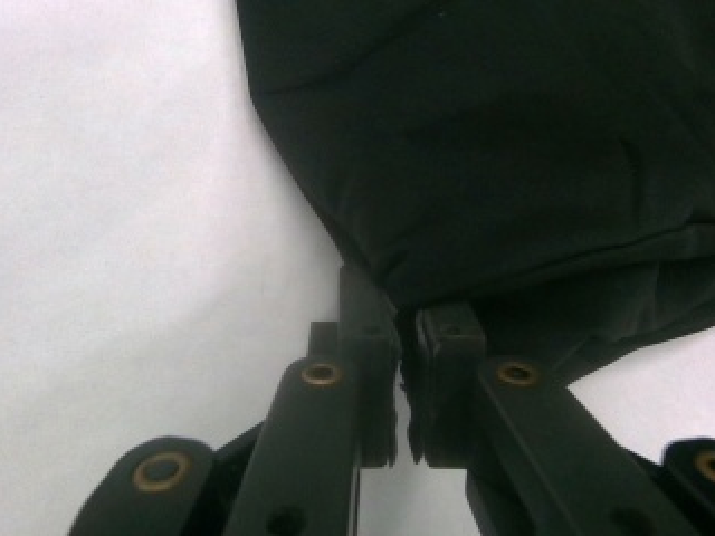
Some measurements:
How far is pixel (470, 407) to pixel (226, 425)? Use meters.
roughly 0.050 m
Estimate the real-world distance between pixel (211, 316) and pixel (434, 479). Use meters.
roughly 0.060 m
Of pixel (226, 425) and pixel (512, 365), which one is farther from the camera?
Pixel (226, 425) is deeper.
between pixel (470, 407) and pixel (434, 479) which is further from camera
Pixel (434, 479) is more distant.
Let me know the depth of pixel (164, 365). Use meters.
0.097 m or so.
depth from camera for pixel (211, 316)
Use meters.
Close to 0.104 m.
What's the range from the camera to pixel (206, 68)? Use meters.
It's roughly 0.124 m from the lens.
So how far is pixel (512, 365) from pixel (206, 68)? Use meters.
Straight line: 0.104 m.
